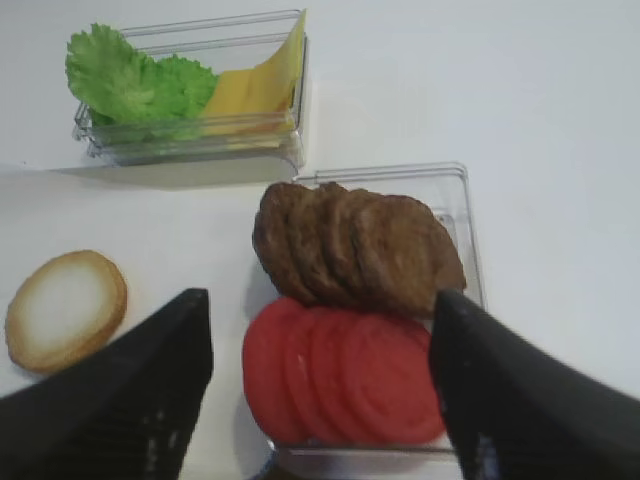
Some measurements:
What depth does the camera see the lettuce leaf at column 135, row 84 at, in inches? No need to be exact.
18 in
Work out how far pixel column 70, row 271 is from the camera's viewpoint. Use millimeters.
395 mm
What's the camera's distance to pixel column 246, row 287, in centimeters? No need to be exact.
38 cm
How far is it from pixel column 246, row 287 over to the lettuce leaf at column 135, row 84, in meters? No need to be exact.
0.23 m
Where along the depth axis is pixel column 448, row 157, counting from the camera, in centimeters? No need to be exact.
42 cm
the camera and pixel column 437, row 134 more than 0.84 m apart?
No
